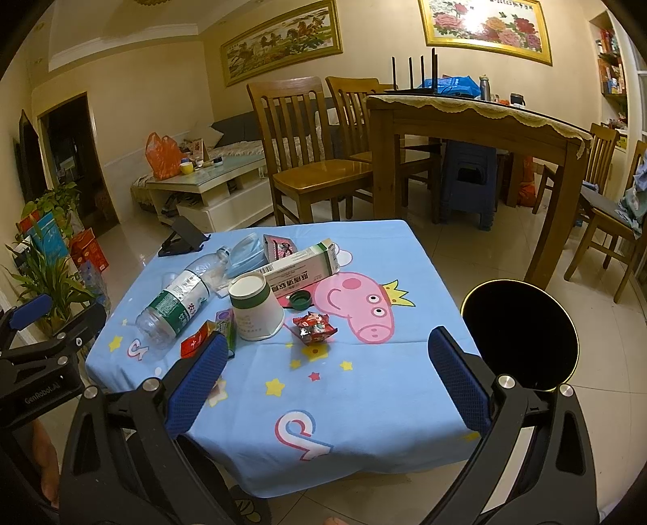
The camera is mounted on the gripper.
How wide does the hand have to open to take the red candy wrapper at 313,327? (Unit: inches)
1.7 in.
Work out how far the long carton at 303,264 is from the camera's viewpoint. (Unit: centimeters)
37.5 cm.
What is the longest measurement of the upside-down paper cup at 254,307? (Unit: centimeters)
9.1 cm.
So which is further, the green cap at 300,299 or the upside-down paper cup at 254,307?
The green cap.
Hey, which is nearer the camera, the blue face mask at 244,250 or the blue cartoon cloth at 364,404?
The blue cartoon cloth.
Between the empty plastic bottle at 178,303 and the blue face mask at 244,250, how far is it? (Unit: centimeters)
15.3 cm.
